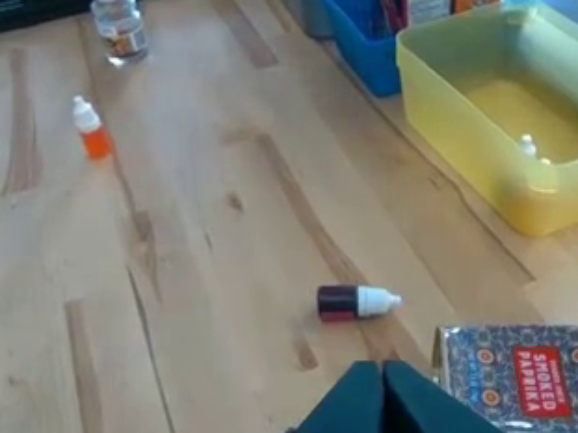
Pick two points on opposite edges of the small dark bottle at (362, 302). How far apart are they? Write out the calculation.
Real span ~ 4.9 cm
Endpoints: (316, 302), (400, 302)
Span in pixels = 400 - 316 = 84 px
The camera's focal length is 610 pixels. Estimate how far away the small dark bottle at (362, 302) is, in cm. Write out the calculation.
Depth = focal length * real span / span in pixels = 610 * 4.9 / 84 = 35.6 cm
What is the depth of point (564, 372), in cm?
28.1
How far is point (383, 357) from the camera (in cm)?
34.5
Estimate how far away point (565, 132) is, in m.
0.462
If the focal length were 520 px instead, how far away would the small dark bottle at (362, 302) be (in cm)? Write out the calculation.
Depth = focal length * real span / span in pixels = 520 * 4.9 / 84 = 30.3 cm
